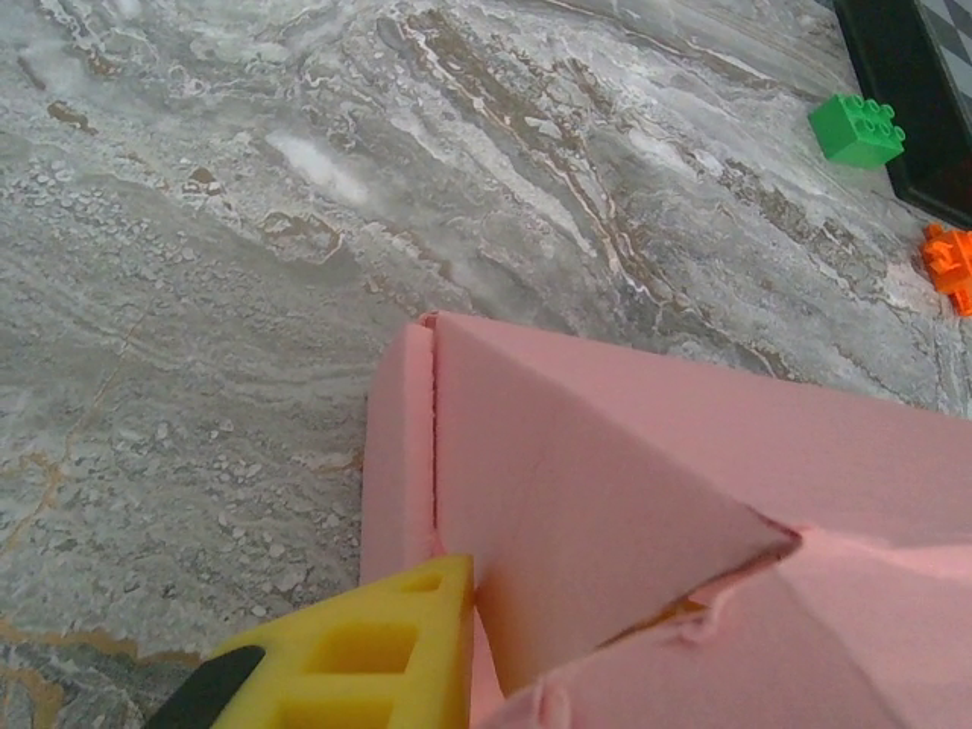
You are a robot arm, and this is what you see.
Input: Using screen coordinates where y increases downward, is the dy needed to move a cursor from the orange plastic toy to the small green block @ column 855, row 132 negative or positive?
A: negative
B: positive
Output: A
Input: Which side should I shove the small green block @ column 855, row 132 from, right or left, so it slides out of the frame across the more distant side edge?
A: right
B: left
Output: A
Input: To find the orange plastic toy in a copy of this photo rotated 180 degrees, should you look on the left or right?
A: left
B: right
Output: A
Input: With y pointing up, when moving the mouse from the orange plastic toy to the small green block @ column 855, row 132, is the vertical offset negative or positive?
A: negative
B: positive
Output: B
